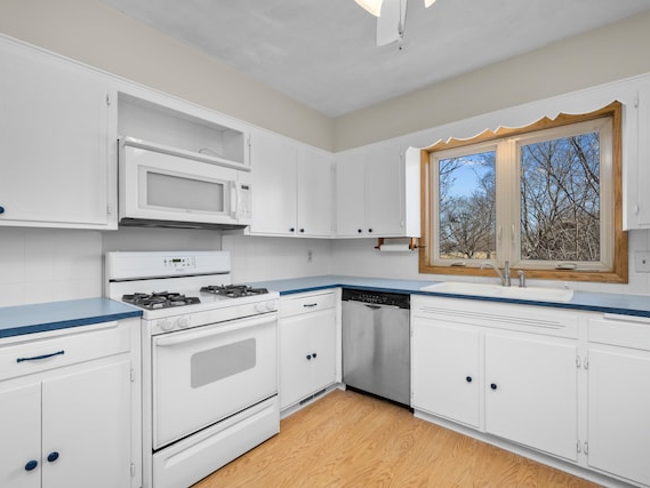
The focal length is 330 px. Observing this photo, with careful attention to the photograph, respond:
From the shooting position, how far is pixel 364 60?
2.52 metres

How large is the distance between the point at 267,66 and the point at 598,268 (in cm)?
287

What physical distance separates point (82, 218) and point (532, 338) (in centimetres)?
262

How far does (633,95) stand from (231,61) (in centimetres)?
271

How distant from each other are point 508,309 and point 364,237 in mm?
1422

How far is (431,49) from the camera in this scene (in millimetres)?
2342

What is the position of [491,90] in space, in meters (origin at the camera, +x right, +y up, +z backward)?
(1.32, 1.21, -2.54)

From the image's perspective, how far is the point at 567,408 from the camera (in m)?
1.76

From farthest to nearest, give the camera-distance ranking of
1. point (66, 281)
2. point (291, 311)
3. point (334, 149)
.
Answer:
1. point (334, 149)
2. point (291, 311)
3. point (66, 281)

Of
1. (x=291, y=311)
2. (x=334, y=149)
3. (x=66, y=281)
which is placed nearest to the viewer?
(x=66, y=281)

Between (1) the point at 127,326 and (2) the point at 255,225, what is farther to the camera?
(2) the point at 255,225

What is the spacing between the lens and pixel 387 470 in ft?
6.13

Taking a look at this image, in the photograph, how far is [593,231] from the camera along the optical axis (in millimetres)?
2234

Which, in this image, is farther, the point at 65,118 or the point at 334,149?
the point at 334,149

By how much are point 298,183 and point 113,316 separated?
1850 millimetres

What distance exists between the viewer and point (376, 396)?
2709 mm

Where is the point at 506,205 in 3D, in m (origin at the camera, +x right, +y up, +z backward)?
(1.47, 0.31, -2.60)

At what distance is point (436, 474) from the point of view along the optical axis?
1.81 meters

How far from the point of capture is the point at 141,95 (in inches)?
81.7

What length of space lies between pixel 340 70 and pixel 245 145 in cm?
100

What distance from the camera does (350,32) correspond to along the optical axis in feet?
7.24

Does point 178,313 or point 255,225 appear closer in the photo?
point 178,313

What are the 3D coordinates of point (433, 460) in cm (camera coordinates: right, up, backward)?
(66, -130, -194)
